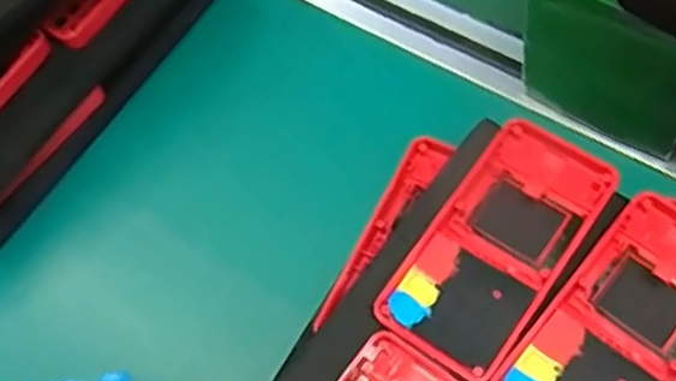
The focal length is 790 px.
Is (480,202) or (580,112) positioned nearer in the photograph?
(480,202)

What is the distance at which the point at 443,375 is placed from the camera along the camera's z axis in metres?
0.340

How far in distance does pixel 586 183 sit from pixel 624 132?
0.066 m

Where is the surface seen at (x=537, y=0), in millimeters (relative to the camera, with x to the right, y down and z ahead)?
(96, -91, 375)

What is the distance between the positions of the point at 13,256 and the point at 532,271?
305 mm

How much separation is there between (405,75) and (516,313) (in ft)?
0.885

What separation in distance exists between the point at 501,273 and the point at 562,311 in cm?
3.2

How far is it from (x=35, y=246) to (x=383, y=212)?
218mm

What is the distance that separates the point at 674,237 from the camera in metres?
0.359

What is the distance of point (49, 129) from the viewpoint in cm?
46.8

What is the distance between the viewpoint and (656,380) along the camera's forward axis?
12.87 inches

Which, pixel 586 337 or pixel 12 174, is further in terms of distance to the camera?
pixel 12 174

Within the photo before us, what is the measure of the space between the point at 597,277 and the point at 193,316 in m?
0.309

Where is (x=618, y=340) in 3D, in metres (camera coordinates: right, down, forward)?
(0.124, 0.066, 0.338)

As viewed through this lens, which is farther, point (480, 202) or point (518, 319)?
point (480, 202)

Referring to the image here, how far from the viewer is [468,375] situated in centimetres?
33.7

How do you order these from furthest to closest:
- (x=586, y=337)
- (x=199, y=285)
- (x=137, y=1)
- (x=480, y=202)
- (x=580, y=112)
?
1. (x=199, y=285)
2. (x=137, y=1)
3. (x=580, y=112)
4. (x=480, y=202)
5. (x=586, y=337)

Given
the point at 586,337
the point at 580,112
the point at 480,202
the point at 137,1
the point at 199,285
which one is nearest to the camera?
the point at 586,337

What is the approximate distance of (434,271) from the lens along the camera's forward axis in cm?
36.4

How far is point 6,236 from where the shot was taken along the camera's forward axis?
0.472m

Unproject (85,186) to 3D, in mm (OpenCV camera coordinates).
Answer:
(-153, -2, 494)

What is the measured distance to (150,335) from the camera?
55.2 cm

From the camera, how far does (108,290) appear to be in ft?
1.719
